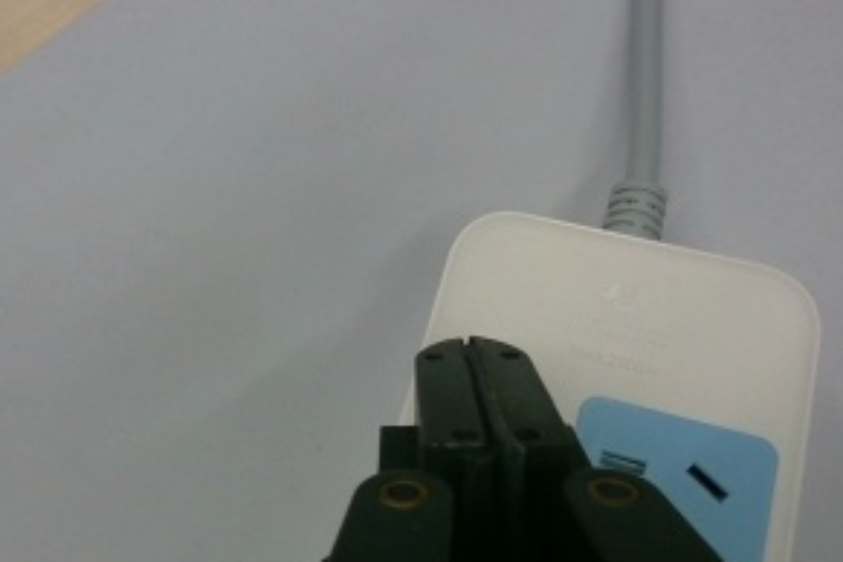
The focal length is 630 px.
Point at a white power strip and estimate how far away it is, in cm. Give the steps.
Position in the image: (659, 325)
Edges: (483, 218), (803, 453)
Size in pixels = sqrt((803 - 483)^2 + (453 - 218)^2) = 397 px
Real size ≈ 7.2 cm
Depth = focal length * real size / size in pixels = 630 * 7.2 / 397 = 11.4 cm
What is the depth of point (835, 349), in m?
0.142
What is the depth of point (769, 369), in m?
0.112
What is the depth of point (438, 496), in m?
0.071
